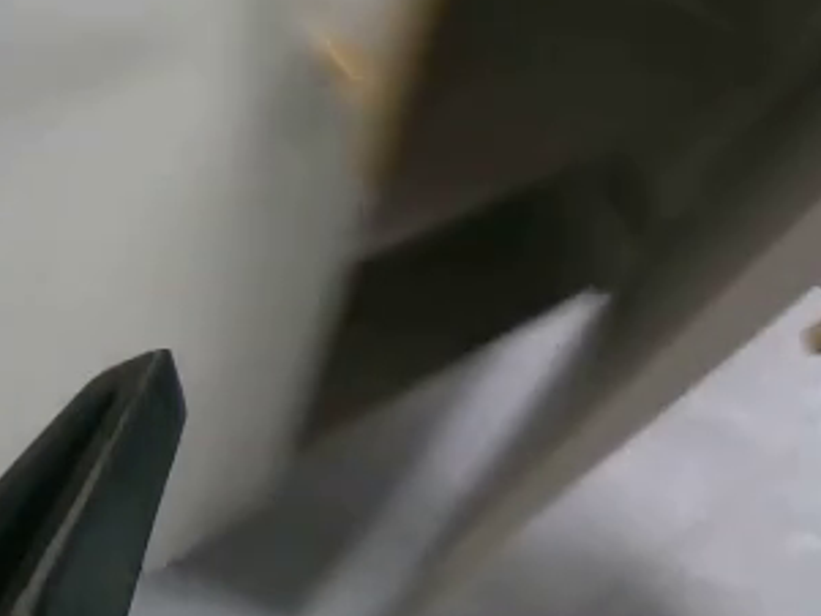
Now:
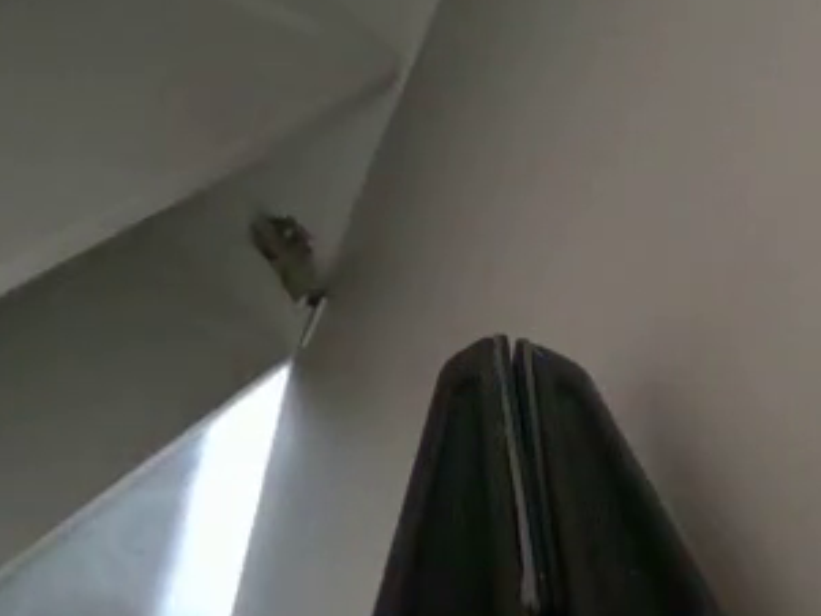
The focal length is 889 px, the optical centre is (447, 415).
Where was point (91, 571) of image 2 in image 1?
[437, 437]
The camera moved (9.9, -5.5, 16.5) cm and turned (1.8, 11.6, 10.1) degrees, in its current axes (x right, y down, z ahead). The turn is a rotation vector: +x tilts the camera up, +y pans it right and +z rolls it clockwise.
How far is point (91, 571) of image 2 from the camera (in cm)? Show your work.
Same point in image 1: (437, 437)
Lens distortion: small
With the camera's turn undone = (437, 437) rotated by (-1.8, -11.6, -10.1) degrees = (262, 483)
Parallax in x = 262 - 91 = 171 px
Pixels from centre = 262 - 447 = -185 px
Depth = (focal length × move right - pixels from centre × move ahead) / parallax = (889 × 9.9 - (-185) × 16.5) / 171 = (8801.1 - (-3052.5)) / 171 = 11853.6 / 171 = 69.3 cm
